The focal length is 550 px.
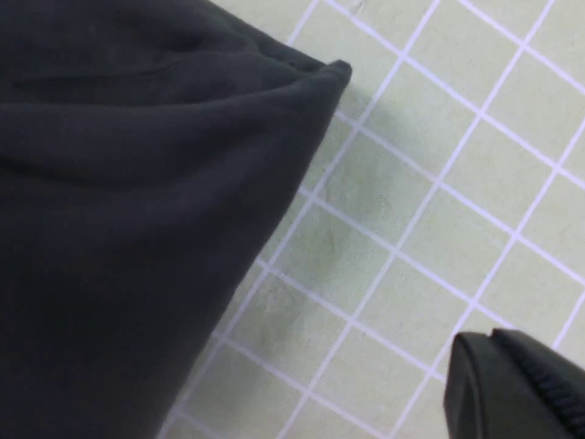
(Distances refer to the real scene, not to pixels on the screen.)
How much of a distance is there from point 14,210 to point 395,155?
0.18 m

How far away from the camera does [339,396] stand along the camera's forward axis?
273 millimetres

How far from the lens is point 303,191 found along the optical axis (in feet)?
0.89

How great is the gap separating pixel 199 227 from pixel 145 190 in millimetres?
28

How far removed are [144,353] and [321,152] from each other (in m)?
0.12

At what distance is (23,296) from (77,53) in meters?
0.11

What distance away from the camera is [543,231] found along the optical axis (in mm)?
282

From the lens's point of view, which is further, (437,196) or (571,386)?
(437,196)

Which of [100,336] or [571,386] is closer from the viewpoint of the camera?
[571,386]

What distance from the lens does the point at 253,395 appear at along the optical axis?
269 mm

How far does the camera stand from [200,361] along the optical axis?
0.27 metres

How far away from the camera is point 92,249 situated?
23.8cm

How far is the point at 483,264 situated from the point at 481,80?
0.09 m

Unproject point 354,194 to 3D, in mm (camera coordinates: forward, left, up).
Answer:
(273, -30, 12)

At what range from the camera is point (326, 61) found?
26.9cm

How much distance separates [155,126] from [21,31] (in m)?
0.07

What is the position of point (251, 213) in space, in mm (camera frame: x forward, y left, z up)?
(250, 19, 3)

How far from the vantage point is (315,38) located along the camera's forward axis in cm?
26.9

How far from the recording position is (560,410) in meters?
0.08

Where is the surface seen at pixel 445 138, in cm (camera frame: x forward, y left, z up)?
(27.6, -7.6, 4.0)
